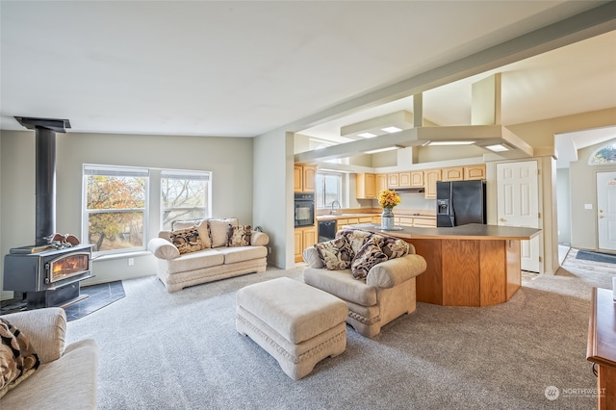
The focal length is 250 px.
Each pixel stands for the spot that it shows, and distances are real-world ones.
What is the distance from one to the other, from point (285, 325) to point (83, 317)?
262 centimetres

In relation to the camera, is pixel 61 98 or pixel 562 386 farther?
pixel 61 98

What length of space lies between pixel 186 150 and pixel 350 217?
3.89m

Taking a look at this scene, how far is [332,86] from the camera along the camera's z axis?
289 cm

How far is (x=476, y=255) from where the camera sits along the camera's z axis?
3.10m

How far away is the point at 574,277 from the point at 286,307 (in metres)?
5.04

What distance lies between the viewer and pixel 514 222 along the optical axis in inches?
185

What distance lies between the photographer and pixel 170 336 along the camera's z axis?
2.48 meters

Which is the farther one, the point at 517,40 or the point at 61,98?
the point at 61,98

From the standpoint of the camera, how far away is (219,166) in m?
5.18

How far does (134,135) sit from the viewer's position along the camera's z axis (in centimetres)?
434

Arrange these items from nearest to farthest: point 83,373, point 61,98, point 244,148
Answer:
point 83,373 < point 61,98 < point 244,148

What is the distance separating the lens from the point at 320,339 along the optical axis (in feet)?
6.49

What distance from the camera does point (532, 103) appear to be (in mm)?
3875

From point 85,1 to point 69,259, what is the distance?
3097 millimetres

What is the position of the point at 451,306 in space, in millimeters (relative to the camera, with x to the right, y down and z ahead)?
(1770, 1249, 3115)

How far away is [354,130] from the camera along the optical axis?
5.20 meters

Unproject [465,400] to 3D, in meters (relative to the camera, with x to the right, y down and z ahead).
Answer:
(1.02, 1.27, 1.64)

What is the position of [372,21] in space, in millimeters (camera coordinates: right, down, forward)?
(465, -1313, 1814)

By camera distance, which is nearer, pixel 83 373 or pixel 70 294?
pixel 83 373

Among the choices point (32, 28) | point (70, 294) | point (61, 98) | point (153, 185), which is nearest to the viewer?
point (32, 28)

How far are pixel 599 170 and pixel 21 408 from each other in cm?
988

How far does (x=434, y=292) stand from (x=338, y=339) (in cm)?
174
